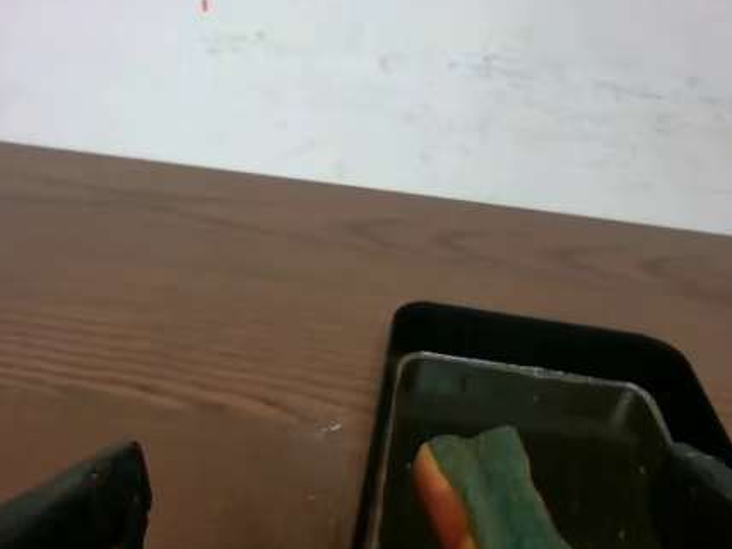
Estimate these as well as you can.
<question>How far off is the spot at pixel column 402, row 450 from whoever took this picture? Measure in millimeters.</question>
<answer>About 308 millimeters.</answer>
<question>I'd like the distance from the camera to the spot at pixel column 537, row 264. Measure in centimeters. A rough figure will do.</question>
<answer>The depth is 50 centimeters.</answer>
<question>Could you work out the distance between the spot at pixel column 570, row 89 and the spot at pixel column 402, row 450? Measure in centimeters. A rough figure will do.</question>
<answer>About 40 centimeters.</answer>
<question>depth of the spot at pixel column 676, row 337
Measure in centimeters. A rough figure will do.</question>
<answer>The spot at pixel column 676, row 337 sits about 42 centimeters away.</answer>
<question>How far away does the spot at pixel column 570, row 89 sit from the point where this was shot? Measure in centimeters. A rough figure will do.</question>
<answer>The depth is 53 centimeters.</answer>
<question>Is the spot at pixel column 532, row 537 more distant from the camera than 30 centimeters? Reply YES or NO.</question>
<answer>NO</answer>
